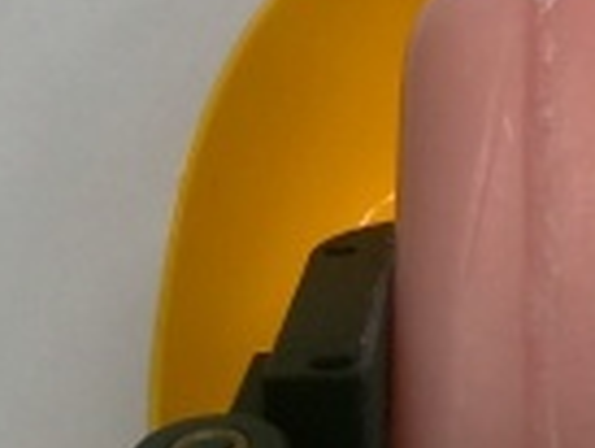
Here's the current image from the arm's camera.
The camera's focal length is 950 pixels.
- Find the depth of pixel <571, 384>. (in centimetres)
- Around 6.8 cm.
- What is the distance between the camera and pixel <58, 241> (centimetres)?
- The camera is 18.4 cm from pixel <58, 241>.
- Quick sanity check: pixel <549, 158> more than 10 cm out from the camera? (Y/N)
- N
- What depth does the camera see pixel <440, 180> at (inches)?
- Estimated at 3.0 in.
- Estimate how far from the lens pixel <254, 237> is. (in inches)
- It's roughly 5.2 in from the lens.
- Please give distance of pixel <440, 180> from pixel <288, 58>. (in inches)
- Roughly 2.4 in in a straight line.
